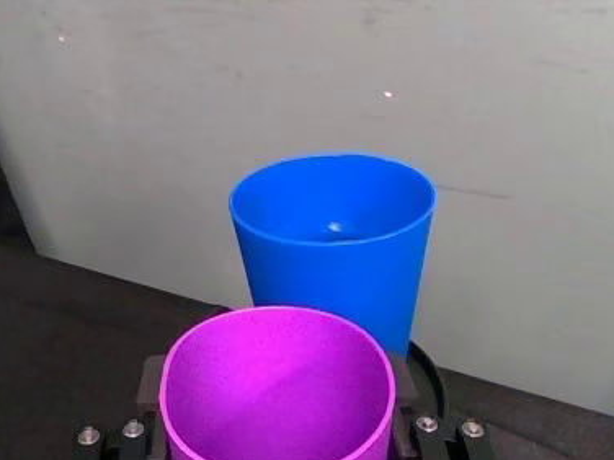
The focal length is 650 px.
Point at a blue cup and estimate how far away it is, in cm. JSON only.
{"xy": [332, 225], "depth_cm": 22.9}
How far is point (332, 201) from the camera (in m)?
0.229
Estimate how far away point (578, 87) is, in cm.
50.1
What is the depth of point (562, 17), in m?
0.483
